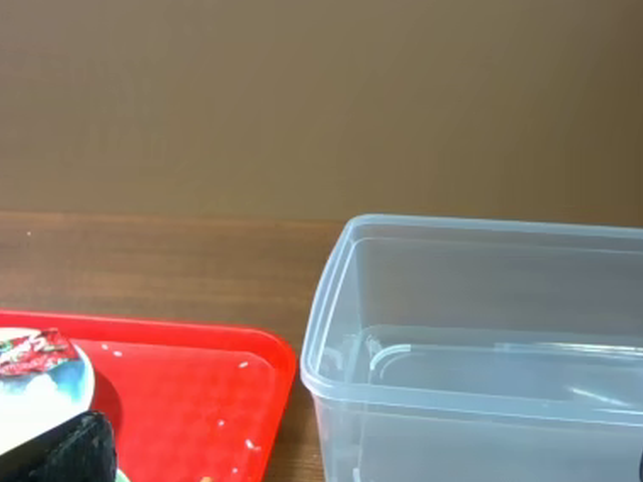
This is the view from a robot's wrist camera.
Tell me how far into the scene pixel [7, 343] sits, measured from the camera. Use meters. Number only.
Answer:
0.385
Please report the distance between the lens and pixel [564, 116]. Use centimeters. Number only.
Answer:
54.5
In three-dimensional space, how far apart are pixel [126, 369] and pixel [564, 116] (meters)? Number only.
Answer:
0.467
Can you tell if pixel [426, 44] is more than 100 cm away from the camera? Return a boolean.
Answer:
False
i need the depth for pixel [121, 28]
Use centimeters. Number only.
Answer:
57.6
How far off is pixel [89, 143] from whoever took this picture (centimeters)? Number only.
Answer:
64.0
